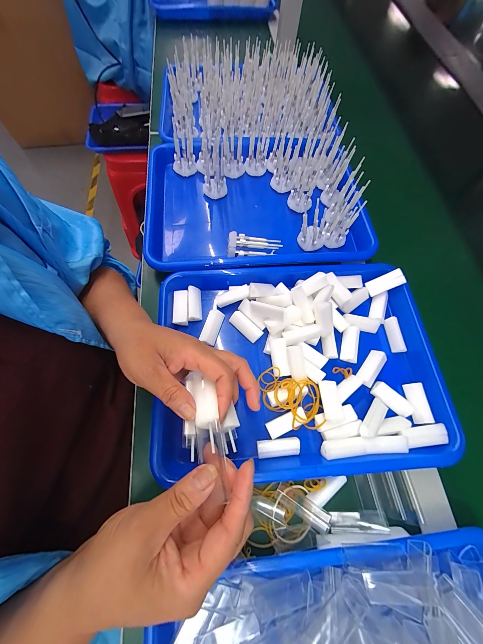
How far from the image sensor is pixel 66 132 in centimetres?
129.8

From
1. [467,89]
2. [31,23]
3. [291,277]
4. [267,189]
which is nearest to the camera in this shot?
[291,277]

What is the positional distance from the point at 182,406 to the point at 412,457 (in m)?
0.248

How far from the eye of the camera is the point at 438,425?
26.7 centimetres

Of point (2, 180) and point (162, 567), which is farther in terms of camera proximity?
point (2, 180)

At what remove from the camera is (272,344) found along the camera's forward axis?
0.297m

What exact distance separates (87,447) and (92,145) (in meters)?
0.948

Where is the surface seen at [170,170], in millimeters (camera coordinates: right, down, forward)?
(-124, -264, 423)

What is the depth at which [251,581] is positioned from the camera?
218 mm

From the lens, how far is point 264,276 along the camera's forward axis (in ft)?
1.106

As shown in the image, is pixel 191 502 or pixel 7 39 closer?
pixel 191 502

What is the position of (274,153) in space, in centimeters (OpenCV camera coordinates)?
(5.6, -28.5, 40.9)

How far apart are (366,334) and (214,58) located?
0.568 metres

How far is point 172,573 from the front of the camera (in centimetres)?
14.2

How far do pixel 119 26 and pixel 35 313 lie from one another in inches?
43.98

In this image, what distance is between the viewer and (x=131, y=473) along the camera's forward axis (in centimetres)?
26.8

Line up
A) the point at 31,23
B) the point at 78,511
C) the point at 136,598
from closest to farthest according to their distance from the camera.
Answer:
the point at 136,598 → the point at 78,511 → the point at 31,23

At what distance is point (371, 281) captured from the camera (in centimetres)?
33.7

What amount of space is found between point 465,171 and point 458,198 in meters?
0.157

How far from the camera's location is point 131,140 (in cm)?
78.6

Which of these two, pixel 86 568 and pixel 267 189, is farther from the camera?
pixel 267 189

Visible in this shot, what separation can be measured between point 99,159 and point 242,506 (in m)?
1.782

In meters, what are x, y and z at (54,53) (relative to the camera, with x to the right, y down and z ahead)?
(-0.830, -1.192, 1.075)
